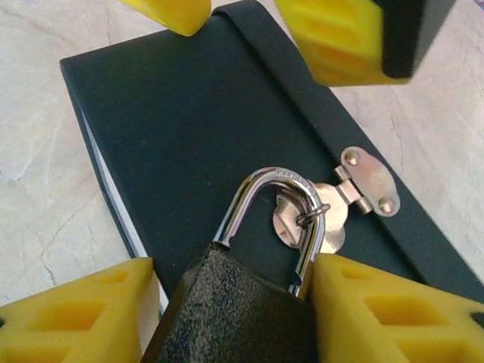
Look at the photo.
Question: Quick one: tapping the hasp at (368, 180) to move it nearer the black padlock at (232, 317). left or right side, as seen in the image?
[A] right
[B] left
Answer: A

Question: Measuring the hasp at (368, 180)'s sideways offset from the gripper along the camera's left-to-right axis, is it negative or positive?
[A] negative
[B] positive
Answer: B

